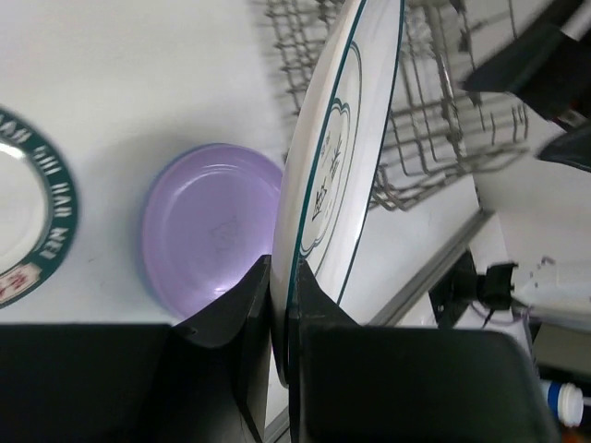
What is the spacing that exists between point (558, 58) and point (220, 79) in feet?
1.131

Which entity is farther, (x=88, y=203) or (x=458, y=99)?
(x=458, y=99)

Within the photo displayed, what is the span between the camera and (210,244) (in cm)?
39.1

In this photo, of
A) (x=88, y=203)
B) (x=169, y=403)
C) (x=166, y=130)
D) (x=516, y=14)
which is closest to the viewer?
(x=169, y=403)

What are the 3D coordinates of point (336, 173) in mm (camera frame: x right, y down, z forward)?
(21, -26, 182)

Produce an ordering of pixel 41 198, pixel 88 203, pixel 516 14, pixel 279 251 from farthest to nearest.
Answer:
1. pixel 516 14
2. pixel 88 203
3. pixel 41 198
4. pixel 279 251

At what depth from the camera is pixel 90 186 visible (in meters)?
0.351

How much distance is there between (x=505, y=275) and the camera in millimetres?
685

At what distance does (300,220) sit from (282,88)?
1.442 ft

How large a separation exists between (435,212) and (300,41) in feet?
1.454

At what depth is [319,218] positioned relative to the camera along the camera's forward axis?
0.572ft

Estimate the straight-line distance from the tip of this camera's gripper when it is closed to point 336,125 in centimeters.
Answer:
6.7

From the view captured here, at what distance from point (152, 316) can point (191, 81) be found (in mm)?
269

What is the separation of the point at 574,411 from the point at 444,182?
642 millimetres

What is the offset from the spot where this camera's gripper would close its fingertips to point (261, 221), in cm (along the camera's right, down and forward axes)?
(-3.4, -2.0, 28.9)

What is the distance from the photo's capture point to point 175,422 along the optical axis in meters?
0.039

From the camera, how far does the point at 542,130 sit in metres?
0.786

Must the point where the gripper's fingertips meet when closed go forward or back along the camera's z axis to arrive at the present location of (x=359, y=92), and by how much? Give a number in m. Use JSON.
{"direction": "forward", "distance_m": 0.031}

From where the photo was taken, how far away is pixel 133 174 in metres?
0.377

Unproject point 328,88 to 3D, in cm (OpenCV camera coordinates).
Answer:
(1.0, -4.2, 11.2)

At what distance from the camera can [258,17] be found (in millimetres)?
484

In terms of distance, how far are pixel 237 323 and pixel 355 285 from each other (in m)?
0.532

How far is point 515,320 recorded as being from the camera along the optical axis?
0.961 meters

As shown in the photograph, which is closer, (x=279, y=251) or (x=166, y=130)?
(x=279, y=251)

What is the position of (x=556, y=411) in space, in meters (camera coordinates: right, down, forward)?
(0.631, 0.451, 0.869)

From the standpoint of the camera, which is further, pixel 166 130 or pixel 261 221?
pixel 261 221

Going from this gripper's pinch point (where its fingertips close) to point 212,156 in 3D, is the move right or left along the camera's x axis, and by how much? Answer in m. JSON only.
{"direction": "left", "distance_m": 0.080}
